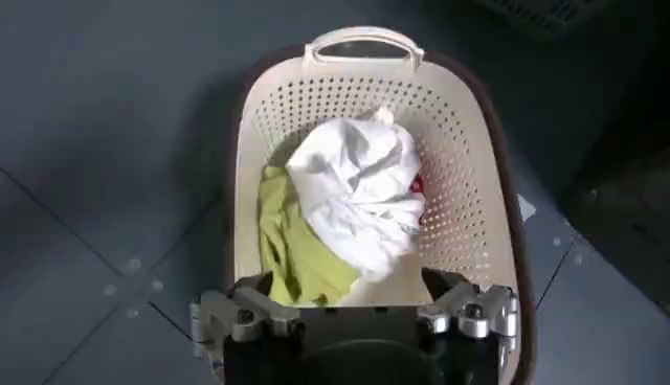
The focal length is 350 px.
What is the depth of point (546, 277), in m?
0.567
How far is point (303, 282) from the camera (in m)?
0.445
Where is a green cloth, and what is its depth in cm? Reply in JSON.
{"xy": [315, 277], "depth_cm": 44.7}
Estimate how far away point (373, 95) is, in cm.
47.0
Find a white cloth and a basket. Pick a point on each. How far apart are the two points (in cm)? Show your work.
White cloth: at (352, 166), depth ≈ 47.0 cm
Basket: at (310, 87), depth ≈ 44.4 cm
Difference in the image plane ≈ 11.5 cm
Depth difference = 47.0 - 44.4 = 2.6 cm
Straight-line distance = √(difference in the image plane² + depth difference²) = √(11.5² + 2.6²) = 11.8 cm
